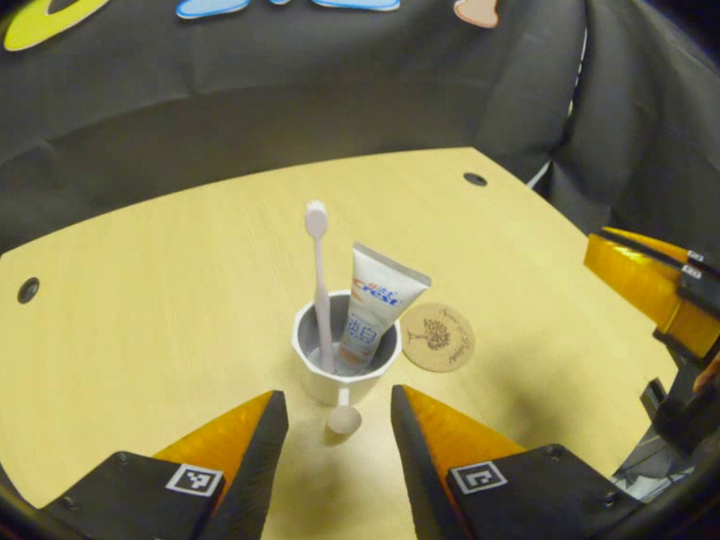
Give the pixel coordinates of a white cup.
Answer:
(340, 363)

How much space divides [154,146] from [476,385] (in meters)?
0.68

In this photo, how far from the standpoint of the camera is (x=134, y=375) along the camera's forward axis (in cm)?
23.6

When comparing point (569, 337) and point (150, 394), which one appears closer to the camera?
point (150, 394)

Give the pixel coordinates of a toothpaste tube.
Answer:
(370, 302)

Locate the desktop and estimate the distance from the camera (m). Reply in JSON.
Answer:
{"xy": [159, 297], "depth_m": 0.310}

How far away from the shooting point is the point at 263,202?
46.7 cm

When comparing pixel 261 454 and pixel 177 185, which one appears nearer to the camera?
pixel 261 454

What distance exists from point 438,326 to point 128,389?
365mm

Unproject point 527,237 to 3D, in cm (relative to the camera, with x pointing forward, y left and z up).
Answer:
(51.4, -32.6, 6.8)

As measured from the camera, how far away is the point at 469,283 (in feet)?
1.35

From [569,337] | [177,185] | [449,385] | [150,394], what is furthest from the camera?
[177,185]

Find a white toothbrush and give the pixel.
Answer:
(319, 278)

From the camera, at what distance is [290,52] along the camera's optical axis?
15.79 inches

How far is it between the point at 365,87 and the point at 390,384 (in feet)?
1.97

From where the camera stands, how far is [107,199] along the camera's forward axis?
448 millimetres

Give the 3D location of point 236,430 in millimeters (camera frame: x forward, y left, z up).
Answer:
(99, 49, -75)

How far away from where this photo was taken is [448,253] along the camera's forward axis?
446 millimetres

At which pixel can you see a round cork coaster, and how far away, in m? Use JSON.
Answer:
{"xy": [437, 337], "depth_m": 0.337}

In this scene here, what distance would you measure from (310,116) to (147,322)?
506mm

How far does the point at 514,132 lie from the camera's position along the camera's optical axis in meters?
0.72

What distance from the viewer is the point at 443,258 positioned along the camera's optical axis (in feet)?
1.44
